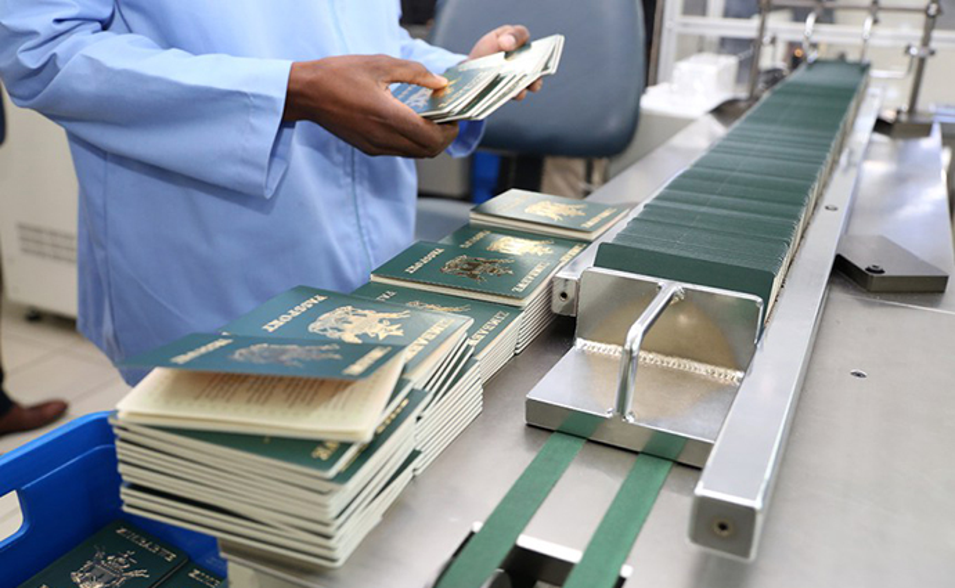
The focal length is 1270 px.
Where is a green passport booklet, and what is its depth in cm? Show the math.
Location: (266, 388)
Edges: (116, 407), (396, 382)
Span in pixels = √((396 − 116)² + (407 − 382)²) = 281 px
Physical span ≈ 12.9 cm
Distance from the camera = focal length × physical span / span in pixels = 1270 × 12.9 / 281 = 58.3 cm
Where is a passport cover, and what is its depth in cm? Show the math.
Location: (270, 356)
Edges: (126, 361), (400, 353)
Span in pixels = √((400 − 126)² + (361 − 353)²) = 274 px
Physical span ≈ 12.7 cm
Distance from the camera = focal length × physical span / span in pixels = 1270 × 12.7 / 274 = 58.9 cm
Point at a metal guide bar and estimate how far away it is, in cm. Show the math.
Location: (777, 372)
Edges: (714, 547), (876, 90)
Span in pixels = √((876 − 714)² + (547 − 90)²) = 485 px
Physical span ≈ 24.0 cm
Distance from the camera = focal length × physical span / span in pixels = 1270 × 24.0 / 485 = 62.8 cm
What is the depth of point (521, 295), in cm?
75.1
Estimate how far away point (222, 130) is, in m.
0.798
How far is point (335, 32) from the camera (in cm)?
89.4
